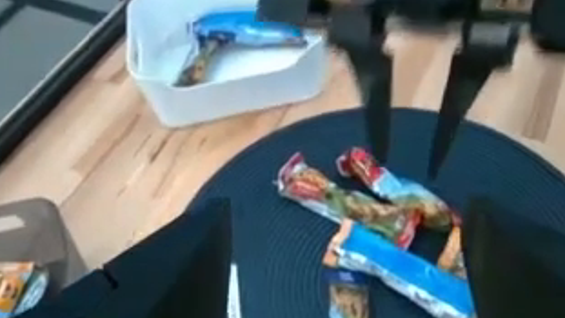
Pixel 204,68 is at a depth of 62.7 centimetres.
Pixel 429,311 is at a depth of 44.9 centimetres.
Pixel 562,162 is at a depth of 53.2 centimetres.
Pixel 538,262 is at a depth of 7.8 centimetres.
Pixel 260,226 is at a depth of 52.6 centimetres.
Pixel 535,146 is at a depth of 54.8 centimetres.
